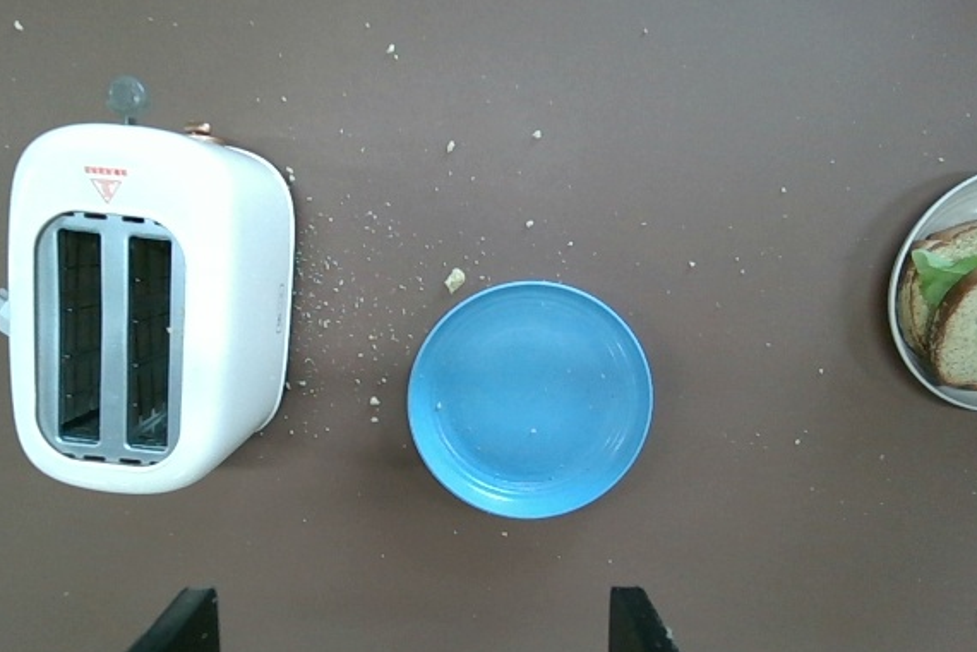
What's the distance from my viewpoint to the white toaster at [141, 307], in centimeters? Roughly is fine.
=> 41 cm.
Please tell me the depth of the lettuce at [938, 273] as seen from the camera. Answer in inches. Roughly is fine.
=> 20 in.
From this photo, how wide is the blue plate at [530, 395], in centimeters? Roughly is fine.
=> 20 cm.
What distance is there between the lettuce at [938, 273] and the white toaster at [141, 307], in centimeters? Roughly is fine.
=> 58 cm.
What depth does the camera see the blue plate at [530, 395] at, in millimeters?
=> 560 mm.
